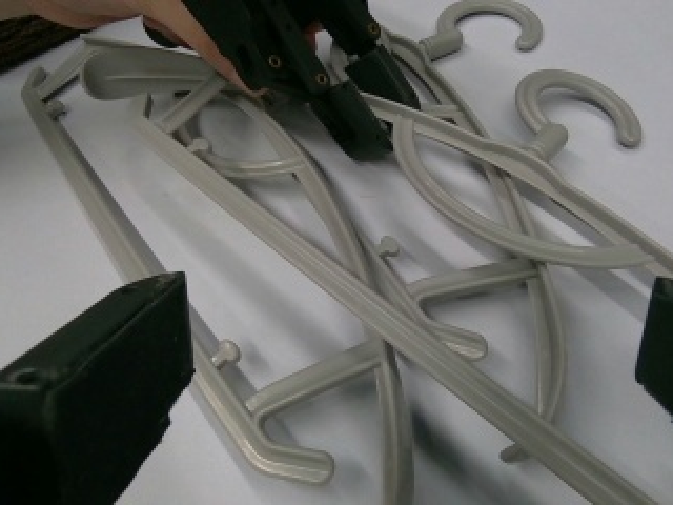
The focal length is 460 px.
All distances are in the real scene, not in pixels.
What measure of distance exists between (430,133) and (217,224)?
4.43 inches

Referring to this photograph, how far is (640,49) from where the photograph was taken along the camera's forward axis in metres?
0.256

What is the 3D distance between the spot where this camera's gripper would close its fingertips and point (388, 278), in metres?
0.073

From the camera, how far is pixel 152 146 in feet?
0.878

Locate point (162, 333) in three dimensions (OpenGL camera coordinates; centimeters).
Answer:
(-2.8, -1.3, -7.7)

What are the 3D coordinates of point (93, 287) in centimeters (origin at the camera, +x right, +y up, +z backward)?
(-11.3, -1.6, -22.0)

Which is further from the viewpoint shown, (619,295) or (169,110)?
(169,110)

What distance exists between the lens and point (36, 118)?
0.302 m

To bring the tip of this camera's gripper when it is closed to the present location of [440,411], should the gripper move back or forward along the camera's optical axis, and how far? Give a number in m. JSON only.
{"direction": "forward", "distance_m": 0.051}

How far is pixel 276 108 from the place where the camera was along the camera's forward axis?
26.7 cm

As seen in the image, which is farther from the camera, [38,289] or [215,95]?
[215,95]

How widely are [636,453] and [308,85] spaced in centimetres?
18.3

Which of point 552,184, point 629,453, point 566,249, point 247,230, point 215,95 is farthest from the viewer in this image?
point 215,95

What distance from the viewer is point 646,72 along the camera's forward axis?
0.244m

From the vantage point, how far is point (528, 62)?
265mm

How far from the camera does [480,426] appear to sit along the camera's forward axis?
0.515 feet

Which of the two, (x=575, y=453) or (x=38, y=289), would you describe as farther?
(x=38, y=289)

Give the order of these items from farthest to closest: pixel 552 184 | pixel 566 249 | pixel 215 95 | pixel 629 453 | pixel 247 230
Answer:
1. pixel 215 95
2. pixel 247 230
3. pixel 552 184
4. pixel 566 249
5. pixel 629 453

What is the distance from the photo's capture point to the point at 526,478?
146 mm

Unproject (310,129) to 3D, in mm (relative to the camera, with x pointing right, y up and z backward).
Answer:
(-14, 69, -258)

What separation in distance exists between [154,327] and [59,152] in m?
0.255

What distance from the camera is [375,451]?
0.159m

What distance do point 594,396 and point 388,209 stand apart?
0.116 m

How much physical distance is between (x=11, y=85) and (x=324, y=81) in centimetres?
26.5

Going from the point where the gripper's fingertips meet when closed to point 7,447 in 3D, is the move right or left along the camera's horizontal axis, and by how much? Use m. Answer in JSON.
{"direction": "left", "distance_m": 0.054}

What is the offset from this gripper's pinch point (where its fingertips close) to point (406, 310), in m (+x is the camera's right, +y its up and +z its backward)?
(0.011, -0.016, -0.063)

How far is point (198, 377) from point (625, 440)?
0.156m
